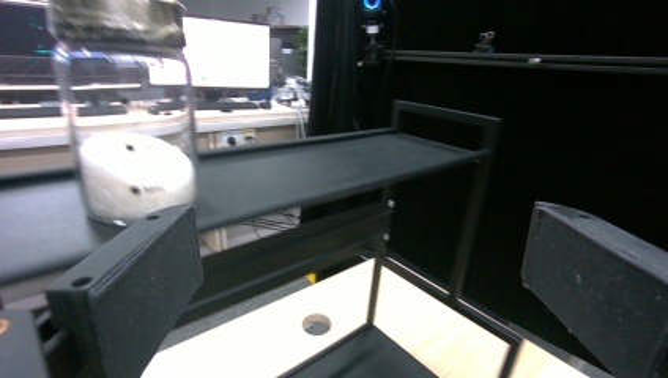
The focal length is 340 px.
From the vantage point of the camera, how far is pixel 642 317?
63 millimetres

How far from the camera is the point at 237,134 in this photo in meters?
1.68

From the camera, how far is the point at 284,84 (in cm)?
209.0

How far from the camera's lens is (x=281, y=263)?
35.2 centimetres

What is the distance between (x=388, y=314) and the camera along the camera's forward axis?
0.58 metres

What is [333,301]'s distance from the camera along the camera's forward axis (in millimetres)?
599

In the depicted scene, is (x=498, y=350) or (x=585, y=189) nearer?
(x=498, y=350)

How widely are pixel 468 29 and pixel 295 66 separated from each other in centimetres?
131.9

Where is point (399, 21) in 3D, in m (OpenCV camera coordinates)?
(0.255, -0.658, 1.331)

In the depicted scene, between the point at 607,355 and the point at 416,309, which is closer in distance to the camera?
the point at 607,355

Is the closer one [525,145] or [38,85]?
[525,145]

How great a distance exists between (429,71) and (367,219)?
1.03 metres

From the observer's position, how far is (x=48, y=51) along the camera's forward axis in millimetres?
1447

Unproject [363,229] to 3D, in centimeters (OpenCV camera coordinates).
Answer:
(3.4, 4.6, 39.9)

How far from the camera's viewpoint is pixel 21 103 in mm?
1491

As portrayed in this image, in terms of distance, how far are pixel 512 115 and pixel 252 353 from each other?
100.3 cm

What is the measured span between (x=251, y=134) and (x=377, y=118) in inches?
25.97

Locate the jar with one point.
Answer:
(129, 118)
